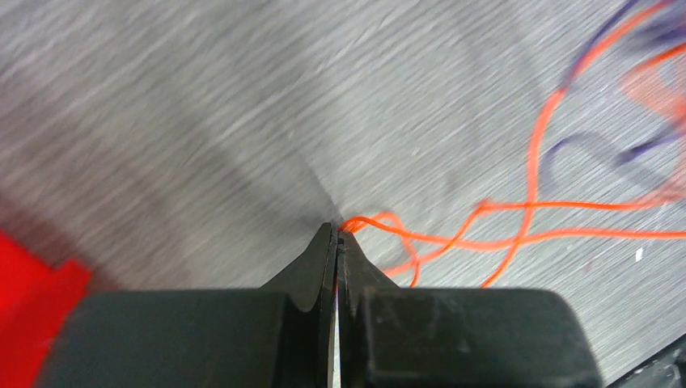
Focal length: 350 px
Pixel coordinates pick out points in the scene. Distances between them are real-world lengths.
The direct distance between the spot at (450, 103) and the spot at (16, 253) works out to 17.2 cm.
The direct distance between the spot at (221, 65) and the spot at (457, 147) works out to 10.1 cm.
The direct distance between the spot at (47, 242) and the spot at (491, 14) works out to 19.0 cm.
Seen from the camera, of the spot at (450, 103) and the spot at (221, 65) the further one is the spot at (450, 103).
The camera depth at the spot at (602, 141) is 17.1 cm.
The spot at (47, 242) has a depth from the camera of 12.7 cm.
The depth of the spot at (16, 253) is 12.1 cm.
